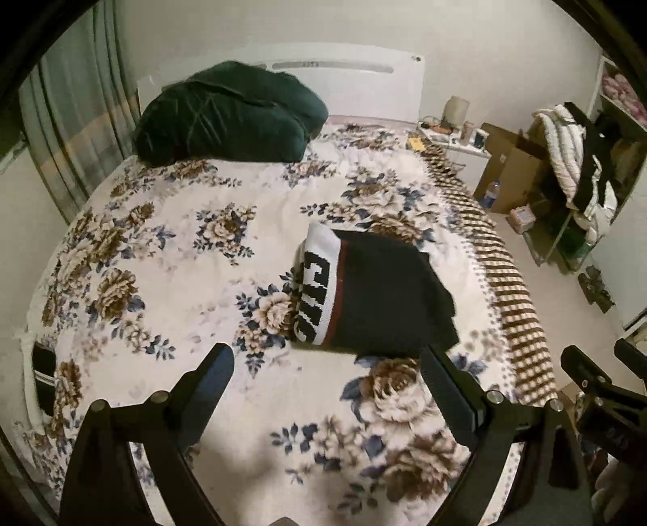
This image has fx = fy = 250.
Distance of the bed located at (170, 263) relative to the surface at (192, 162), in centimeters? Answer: ~54.4 cm
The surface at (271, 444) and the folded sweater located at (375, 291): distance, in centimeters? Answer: Just about 33.4 cm.
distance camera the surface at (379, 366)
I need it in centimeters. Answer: Approximately 42.4 cm.
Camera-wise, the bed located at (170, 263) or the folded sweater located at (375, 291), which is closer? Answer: The nearer one is the folded sweater.
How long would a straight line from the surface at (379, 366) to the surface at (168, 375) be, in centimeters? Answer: About 41.9 cm, straight-line.
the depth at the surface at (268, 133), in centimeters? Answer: Depth: 80.3 cm.
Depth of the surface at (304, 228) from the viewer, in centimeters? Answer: Roughly 64.0 cm.
